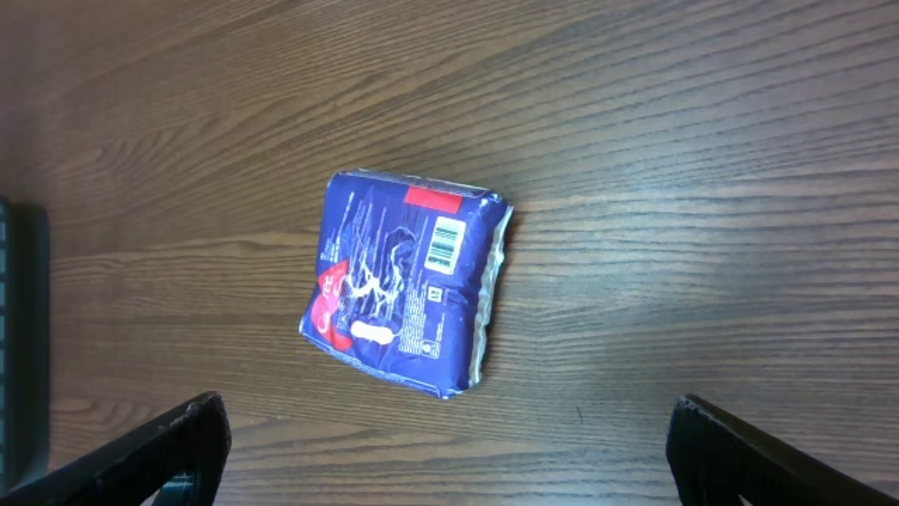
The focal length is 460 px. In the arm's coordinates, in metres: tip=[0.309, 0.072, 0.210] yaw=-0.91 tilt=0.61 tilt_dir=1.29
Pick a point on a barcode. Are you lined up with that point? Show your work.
Barcode: at (441, 257)
Where the gripper would land if it went straight down: (575, 320)
Error right in the picture ~ -0.073 m
Error up in the picture ~ 0.040 m
Picture right, in the arm's axes = (cos(yaw), sin(yaw)) = (cos(-0.91), sin(-0.91)) = (0.614, -0.790)
Picture up, in the arm's axes = (-sin(yaw), cos(yaw)) = (0.790, 0.614)
Move = error right * picture right + error up * picture up = -0.073 * (0.614, -0.790) + 0.040 * (0.790, 0.614) = (-0.013, 0.082) m
New position = tip + move = (0.309, 0.072) + (-0.013, 0.082) = (0.296, 0.154) m
Length of the move = sqrt((-0.013)**2 + 0.082**2) = 0.083 m
Lined up (within 0.02 m)? 0.083 >= 0.02, so no
